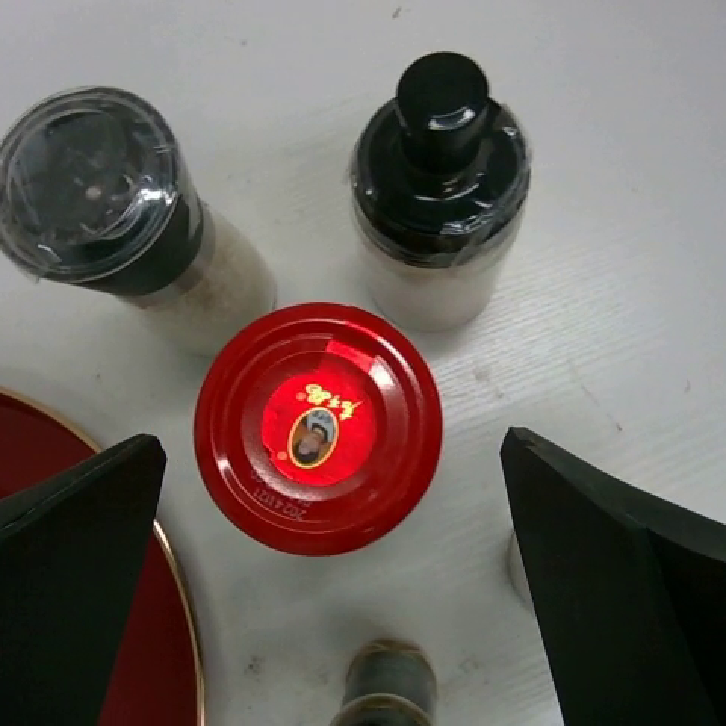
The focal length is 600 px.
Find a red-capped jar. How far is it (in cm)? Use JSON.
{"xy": [319, 419], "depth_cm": 15.2}
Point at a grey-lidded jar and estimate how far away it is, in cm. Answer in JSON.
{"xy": [94, 207], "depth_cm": 17.5}
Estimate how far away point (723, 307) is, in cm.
27.9
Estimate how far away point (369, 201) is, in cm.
19.1
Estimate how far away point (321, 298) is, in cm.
30.0
